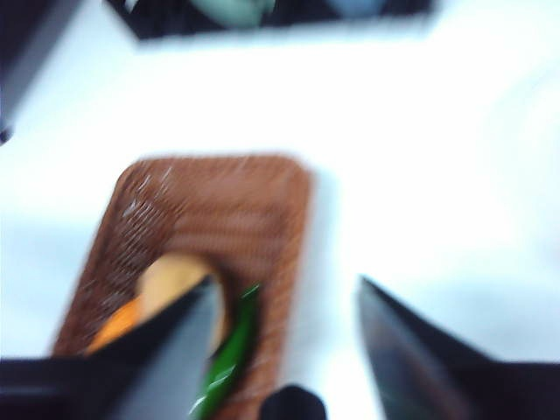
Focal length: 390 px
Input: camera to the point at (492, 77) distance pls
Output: The camera is 38.6 centimetres from the point at (492, 77).
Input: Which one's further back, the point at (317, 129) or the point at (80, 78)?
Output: The point at (80, 78) lies farther out.
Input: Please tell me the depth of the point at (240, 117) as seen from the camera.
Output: Depth: 46.1 centimetres.
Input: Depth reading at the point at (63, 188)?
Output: About 49.4 centimetres.
